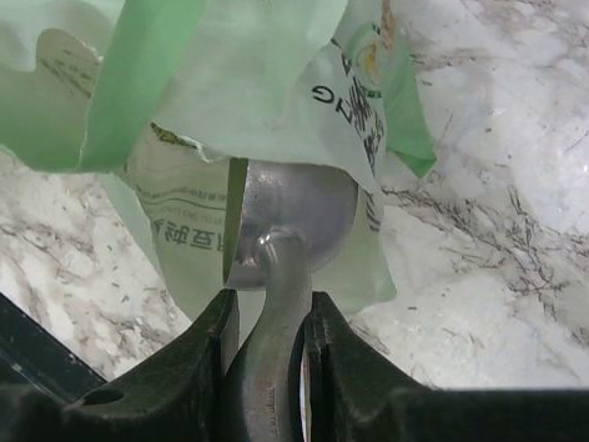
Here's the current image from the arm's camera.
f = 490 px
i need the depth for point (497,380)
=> 35.9 centimetres
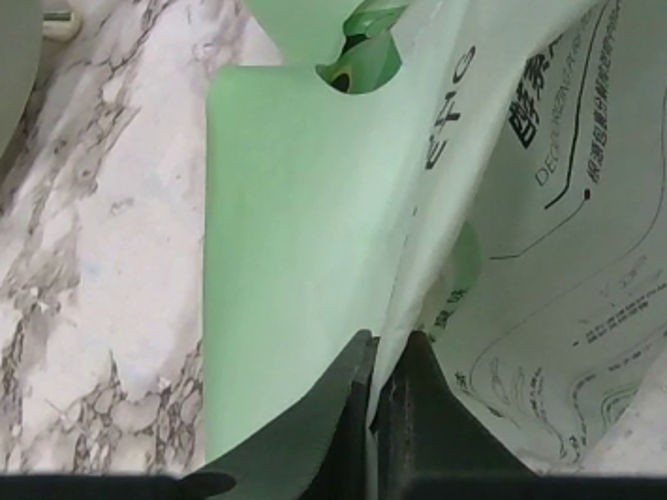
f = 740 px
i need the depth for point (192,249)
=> 35.5 centimetres
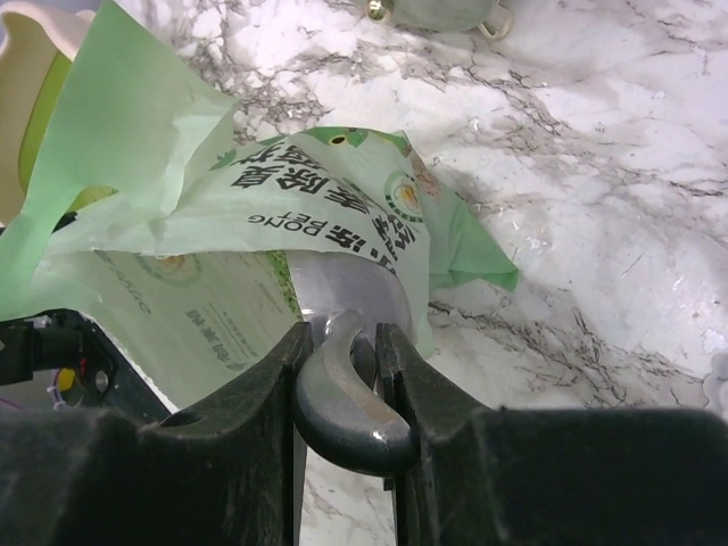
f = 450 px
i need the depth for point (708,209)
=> 29.4 centimetres
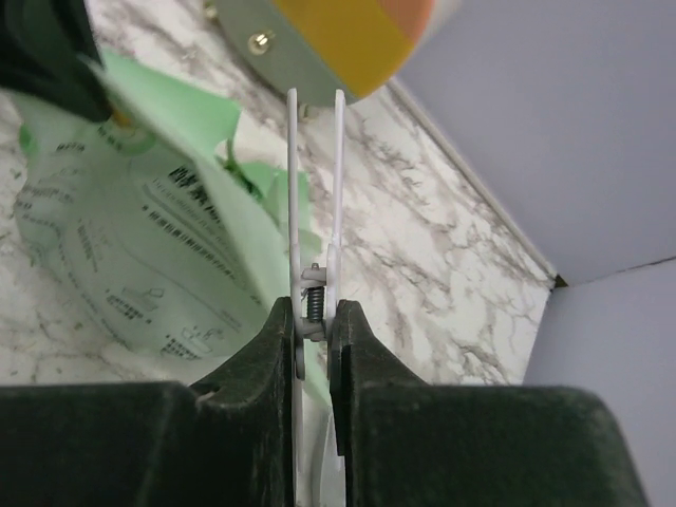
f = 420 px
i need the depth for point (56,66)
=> 15.3 centimetres
